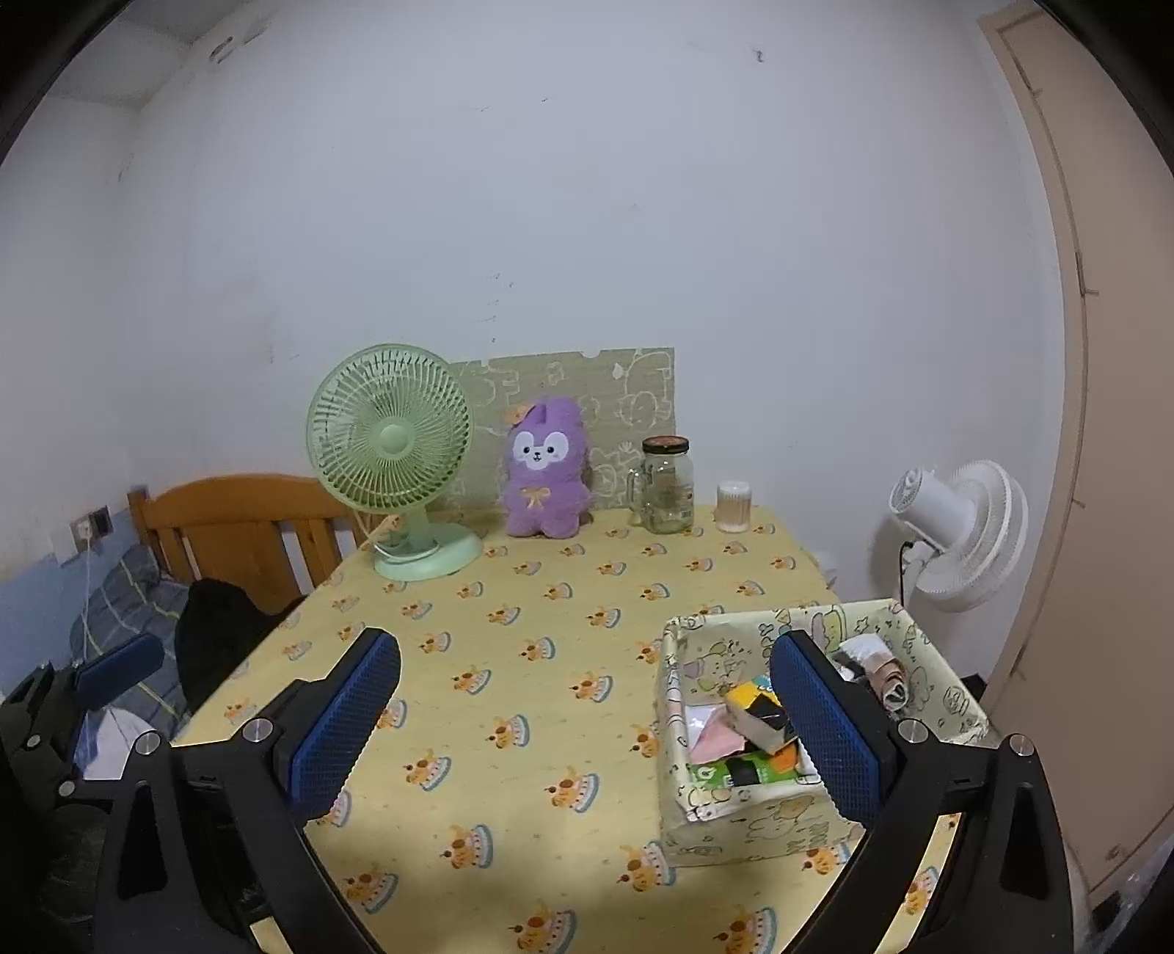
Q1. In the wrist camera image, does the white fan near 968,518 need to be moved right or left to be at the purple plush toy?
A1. left

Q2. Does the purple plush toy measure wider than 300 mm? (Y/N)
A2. N

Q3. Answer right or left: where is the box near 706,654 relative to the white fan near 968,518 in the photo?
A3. left

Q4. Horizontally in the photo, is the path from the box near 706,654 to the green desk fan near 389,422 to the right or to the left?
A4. left

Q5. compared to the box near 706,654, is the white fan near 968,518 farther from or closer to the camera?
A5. farther

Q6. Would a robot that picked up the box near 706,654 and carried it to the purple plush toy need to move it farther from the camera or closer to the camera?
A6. farther

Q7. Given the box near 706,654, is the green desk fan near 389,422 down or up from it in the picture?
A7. up

